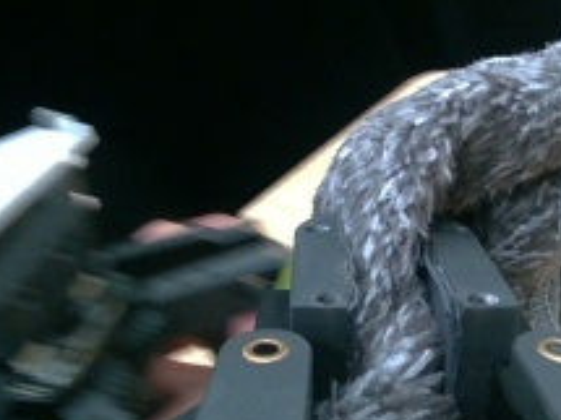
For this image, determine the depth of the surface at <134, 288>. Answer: Close to 18.7cm.
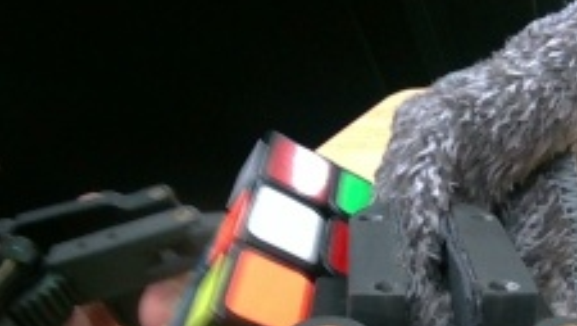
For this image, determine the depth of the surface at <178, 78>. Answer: Close to 115.3cm.
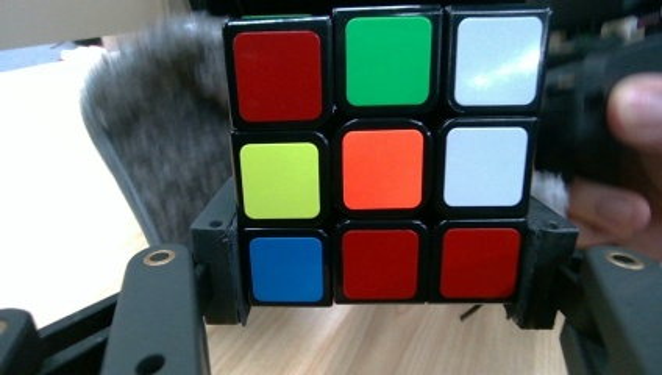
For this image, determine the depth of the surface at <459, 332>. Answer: Close to 18.6cm.
